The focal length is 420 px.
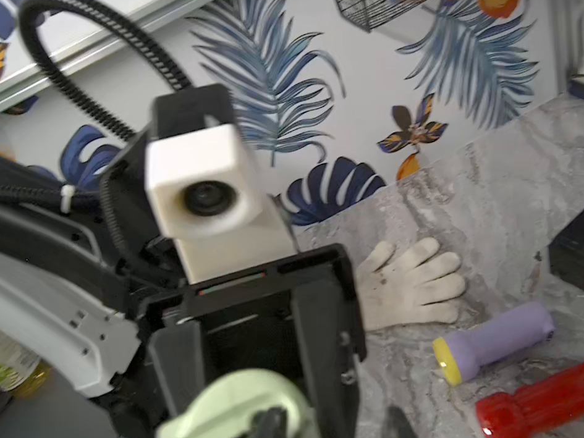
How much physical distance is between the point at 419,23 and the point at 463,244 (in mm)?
352

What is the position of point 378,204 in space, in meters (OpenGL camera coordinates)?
(0.152, 0.024, -0.704)

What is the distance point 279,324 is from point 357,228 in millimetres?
506

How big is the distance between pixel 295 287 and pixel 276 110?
549 millimetres

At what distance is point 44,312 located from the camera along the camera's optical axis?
405mm

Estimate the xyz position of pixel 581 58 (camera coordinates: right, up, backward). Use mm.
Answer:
(540, 277, -701)

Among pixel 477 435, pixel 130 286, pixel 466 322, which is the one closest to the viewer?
pixel 130 286

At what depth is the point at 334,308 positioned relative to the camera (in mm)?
178

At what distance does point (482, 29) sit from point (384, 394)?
1.892 feet

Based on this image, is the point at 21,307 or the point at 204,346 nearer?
the point at 204,346

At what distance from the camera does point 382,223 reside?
664 millimetres

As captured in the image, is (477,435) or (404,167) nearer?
(477,435)

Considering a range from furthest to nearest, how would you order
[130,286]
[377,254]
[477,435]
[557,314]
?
[377,254] → [557,314] → [477,435] → [130,286]

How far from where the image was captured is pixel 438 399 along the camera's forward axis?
1.418 feet

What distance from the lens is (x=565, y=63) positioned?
0.704 m

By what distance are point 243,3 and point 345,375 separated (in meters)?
0.577

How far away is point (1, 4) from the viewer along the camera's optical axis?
0.562 metres

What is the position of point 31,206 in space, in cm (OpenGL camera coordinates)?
(-18.3, 0.9, -31.9)

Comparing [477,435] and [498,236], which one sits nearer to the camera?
[477,435]

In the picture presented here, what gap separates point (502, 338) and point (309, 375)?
0.336 metres

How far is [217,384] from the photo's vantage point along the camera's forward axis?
11.3cm

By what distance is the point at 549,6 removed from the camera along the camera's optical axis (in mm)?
664

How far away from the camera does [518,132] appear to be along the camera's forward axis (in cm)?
67.1
